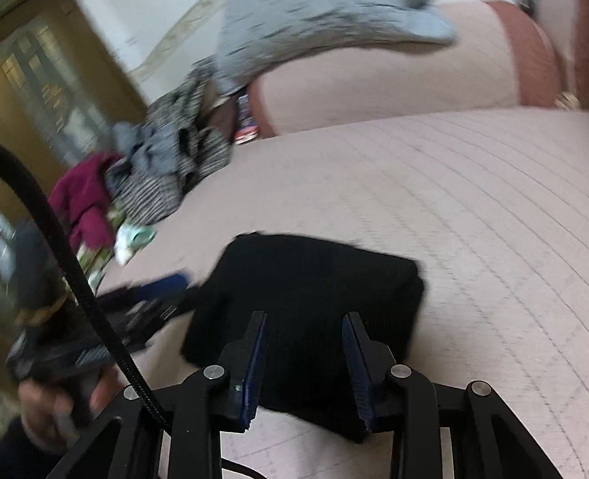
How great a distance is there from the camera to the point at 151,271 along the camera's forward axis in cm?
47.5

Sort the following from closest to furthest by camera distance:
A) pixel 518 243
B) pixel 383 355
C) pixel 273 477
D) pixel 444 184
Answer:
pixel 383 355 → pixel 273 477 → pixel 518 243 → pixel 444 184

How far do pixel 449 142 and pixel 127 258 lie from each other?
699 mm

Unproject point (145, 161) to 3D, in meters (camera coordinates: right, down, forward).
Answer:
(-0.414, -0.219, 0.654)

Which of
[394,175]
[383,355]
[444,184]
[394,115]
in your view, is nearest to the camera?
[383,355]

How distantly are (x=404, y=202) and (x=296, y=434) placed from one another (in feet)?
0.885

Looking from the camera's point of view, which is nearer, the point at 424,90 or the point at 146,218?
the point at 424,90

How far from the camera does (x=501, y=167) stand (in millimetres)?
263

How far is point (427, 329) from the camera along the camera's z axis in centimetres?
19.1

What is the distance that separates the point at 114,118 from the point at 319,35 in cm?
121.7

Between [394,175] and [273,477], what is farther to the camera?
[394,175]

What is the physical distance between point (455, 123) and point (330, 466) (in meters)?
0.505

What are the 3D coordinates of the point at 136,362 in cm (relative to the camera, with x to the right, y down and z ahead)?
(-22.6, 17.3, 31.0)

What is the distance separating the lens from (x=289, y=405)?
18.0 cm

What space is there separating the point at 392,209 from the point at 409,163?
10.0cm

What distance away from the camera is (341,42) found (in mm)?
483

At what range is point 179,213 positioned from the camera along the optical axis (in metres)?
0.619

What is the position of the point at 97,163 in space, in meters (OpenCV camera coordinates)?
(-0.578, -0.228, 0.620)

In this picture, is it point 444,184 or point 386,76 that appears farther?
point 386,76

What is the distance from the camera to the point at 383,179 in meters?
0.355

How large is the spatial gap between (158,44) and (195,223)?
45.50 inches

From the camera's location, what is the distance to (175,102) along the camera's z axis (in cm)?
73.2

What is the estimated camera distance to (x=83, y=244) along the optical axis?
1.880 ft
